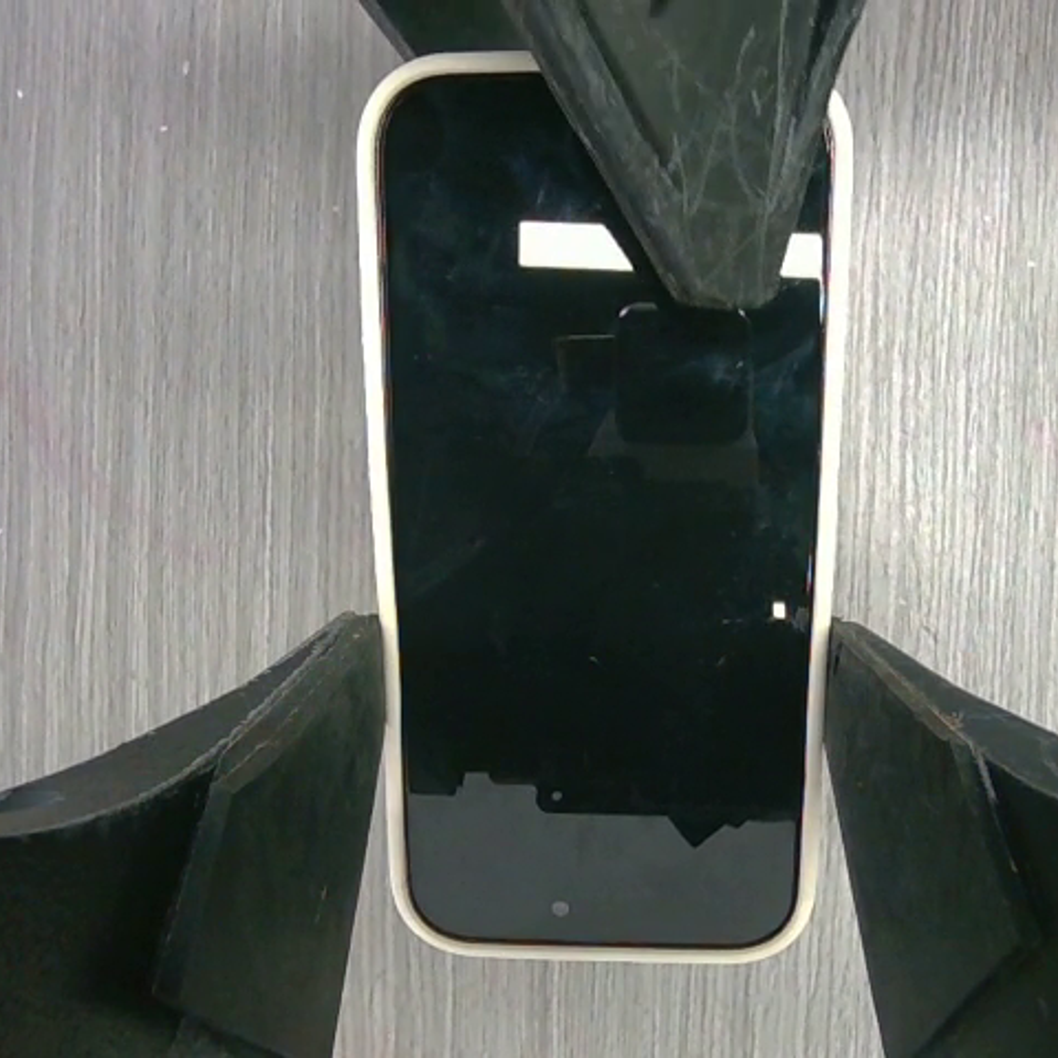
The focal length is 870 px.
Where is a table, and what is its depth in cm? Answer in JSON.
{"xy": [142, 331], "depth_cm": 29.5}
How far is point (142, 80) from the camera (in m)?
0.293
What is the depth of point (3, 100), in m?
0.301
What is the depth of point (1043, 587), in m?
0.253
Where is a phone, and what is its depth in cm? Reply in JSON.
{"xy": [605, 574], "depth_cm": 13.8}
